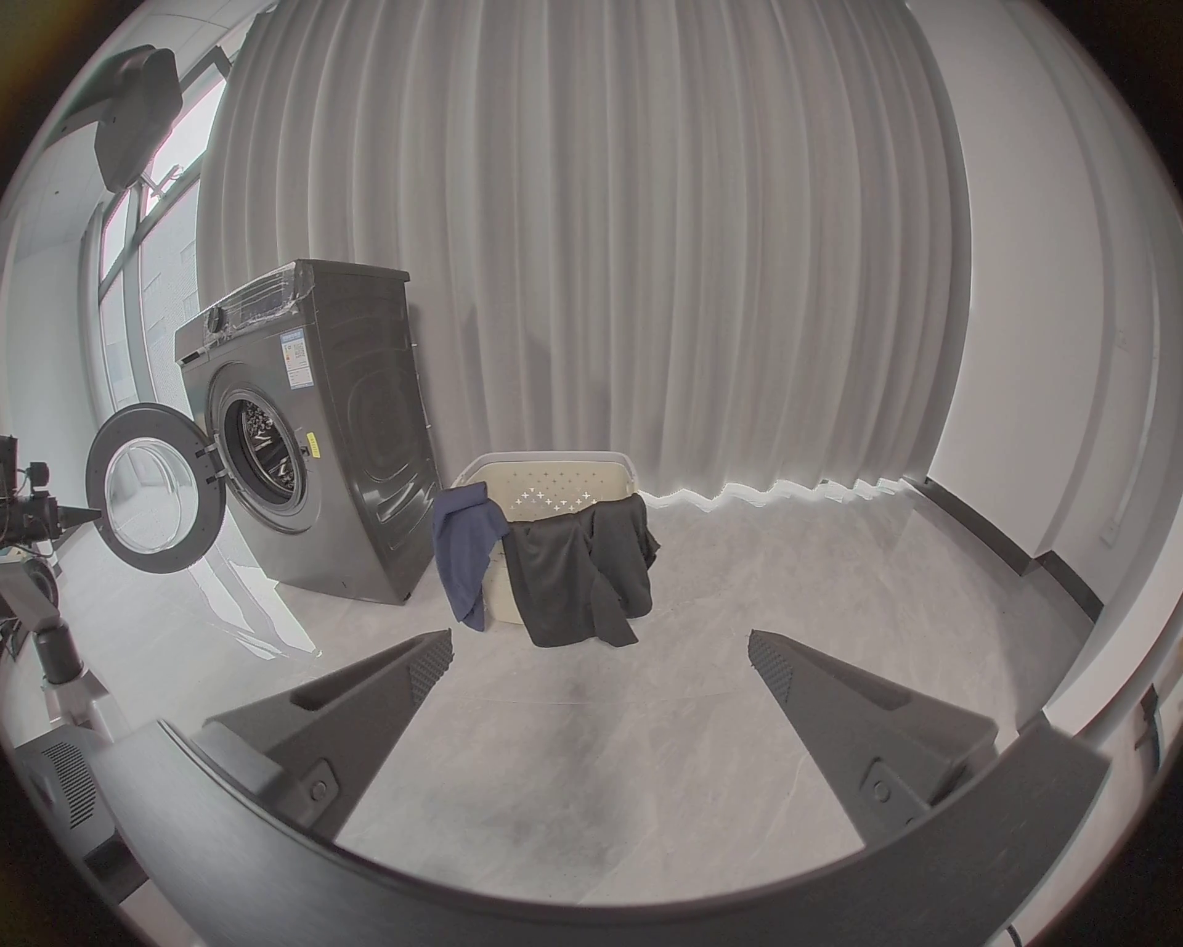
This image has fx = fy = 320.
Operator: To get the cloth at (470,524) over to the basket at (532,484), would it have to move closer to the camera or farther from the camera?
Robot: farther
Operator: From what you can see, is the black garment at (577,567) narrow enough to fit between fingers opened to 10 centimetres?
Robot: nope
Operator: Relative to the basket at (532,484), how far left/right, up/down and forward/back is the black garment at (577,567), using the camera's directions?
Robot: right 12.7 centimetres; down 14.0 centimetres; back 24.8 centimetres
